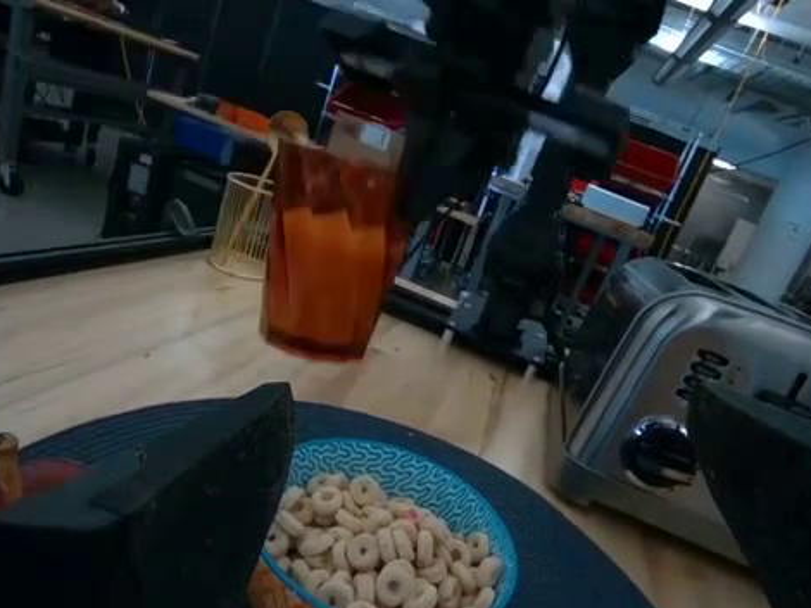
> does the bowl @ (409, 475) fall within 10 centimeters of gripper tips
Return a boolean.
False
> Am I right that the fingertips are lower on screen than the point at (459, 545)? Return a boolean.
False
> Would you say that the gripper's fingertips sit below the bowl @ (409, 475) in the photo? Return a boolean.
False
